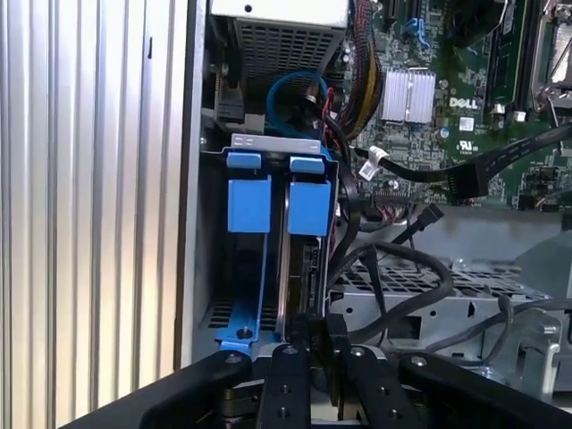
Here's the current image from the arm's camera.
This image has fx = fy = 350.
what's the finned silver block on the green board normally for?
It's a heatsink, used to draw heat away from a chip and shed it into the air.
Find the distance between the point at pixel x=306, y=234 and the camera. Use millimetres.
About 179 millimeters.
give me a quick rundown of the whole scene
It's a top-down view into an open computer chassis, with a green Dell board at the upper right and blue plastic parts in a metal bay near the middle. Black cables loop across the right side, and a ribbed metal surface fills the left. The black gripper reaches in from the bottom edge.
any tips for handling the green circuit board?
Ground yourself first, hold it by the edges and avoid touching the components or contacts.
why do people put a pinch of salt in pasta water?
It seasons the pasta from the inside as it cooks.
